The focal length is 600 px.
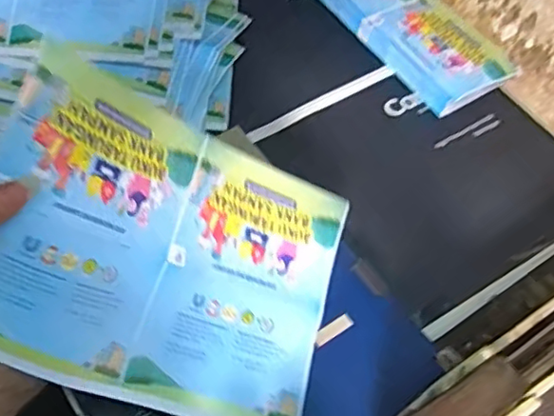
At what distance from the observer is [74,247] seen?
0.407m

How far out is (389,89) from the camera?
2.421 ft

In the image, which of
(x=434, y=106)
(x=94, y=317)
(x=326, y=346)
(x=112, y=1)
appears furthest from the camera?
(x=434, y=106)

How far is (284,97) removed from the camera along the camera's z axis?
0.722 metres

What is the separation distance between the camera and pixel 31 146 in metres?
0.378

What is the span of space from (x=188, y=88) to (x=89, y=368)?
326 mm

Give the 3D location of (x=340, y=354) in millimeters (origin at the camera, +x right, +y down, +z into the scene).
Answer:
(56, 130, 526)

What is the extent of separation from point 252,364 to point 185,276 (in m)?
0.094

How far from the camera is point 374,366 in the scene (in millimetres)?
534

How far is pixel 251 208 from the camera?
514 mm

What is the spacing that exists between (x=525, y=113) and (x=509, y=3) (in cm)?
12.6

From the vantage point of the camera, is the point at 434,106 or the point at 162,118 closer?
the point at 162,118

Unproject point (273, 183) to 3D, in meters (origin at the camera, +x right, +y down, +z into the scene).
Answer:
(-0.004, -0.021, 0.522)

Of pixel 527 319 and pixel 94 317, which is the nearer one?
pixel 94 317

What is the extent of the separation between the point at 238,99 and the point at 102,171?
311 millimetres

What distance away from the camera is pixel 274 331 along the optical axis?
19.99 inches

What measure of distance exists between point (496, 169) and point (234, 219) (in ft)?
1.085

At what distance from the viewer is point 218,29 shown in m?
0.693

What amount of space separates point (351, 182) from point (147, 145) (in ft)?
0.927

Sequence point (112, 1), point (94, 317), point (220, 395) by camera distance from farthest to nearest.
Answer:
point (112, 1) > point (220, 395) > point (94, 317)

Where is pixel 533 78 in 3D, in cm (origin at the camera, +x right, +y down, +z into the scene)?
(29.6, -14.8, 74.6)

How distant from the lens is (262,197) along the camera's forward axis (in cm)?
51.9

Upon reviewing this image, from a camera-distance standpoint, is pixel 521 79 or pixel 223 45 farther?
pixel 521 79
